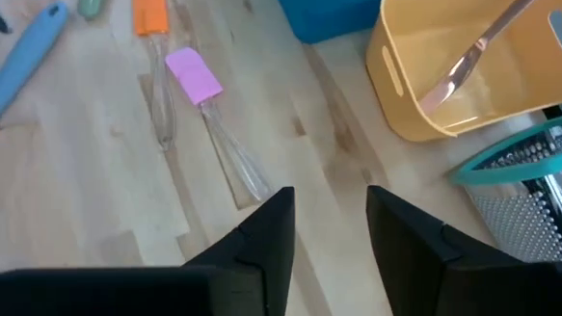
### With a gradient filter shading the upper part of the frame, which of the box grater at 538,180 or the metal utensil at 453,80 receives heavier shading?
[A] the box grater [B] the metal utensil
[B]

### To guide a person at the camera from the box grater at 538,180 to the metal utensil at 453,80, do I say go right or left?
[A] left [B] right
[A]

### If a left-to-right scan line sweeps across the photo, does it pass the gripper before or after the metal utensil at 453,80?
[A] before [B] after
[A]

